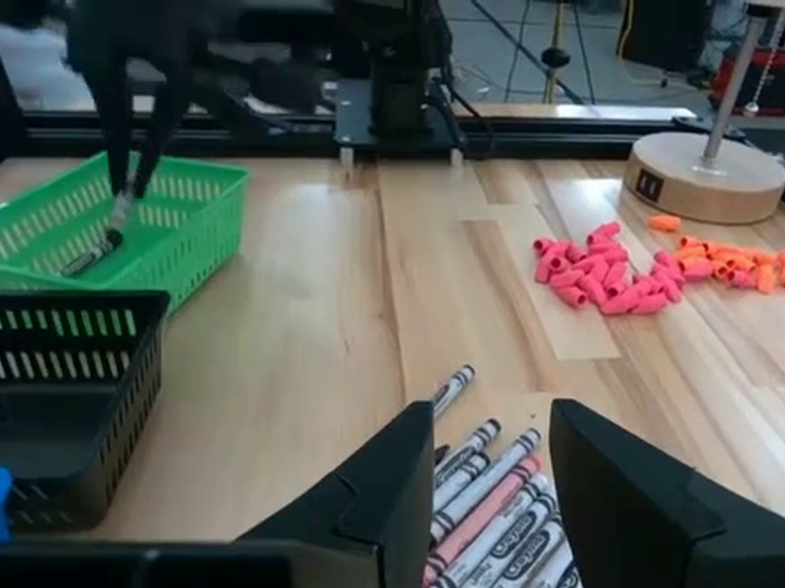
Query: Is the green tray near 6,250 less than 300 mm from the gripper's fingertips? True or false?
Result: False
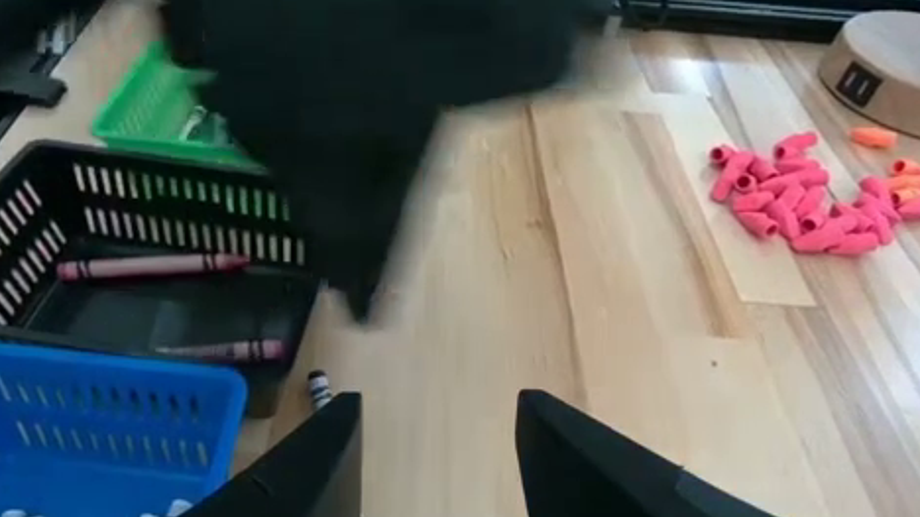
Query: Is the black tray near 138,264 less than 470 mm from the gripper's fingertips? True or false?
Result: True
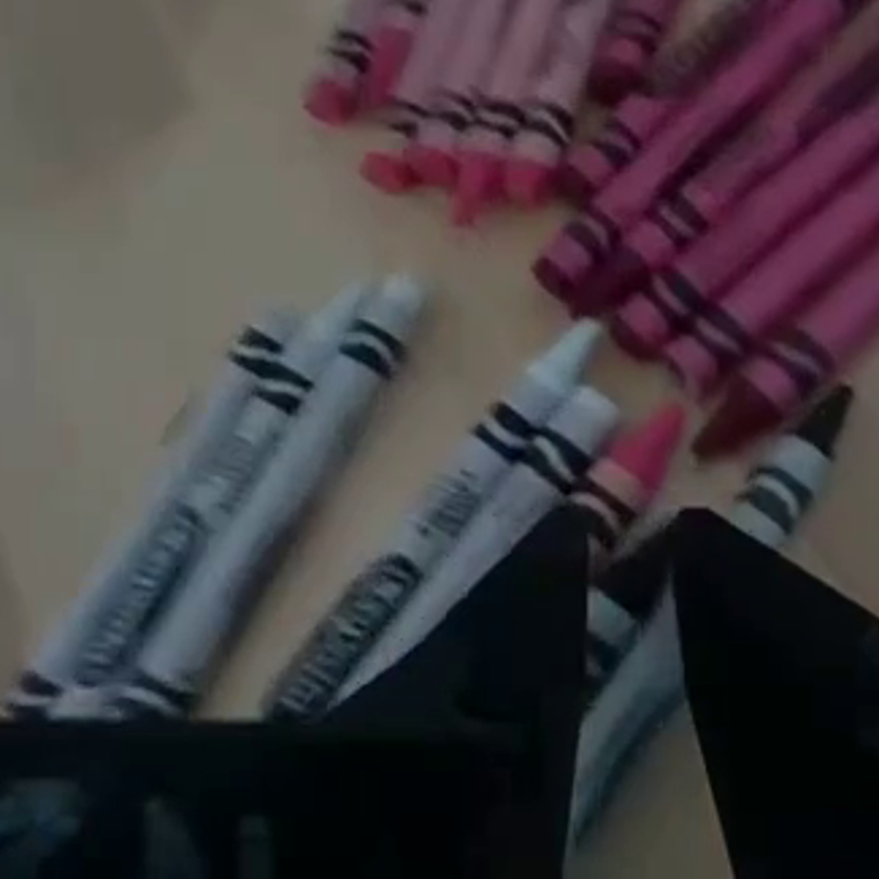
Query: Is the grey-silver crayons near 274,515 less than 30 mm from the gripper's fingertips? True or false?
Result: False
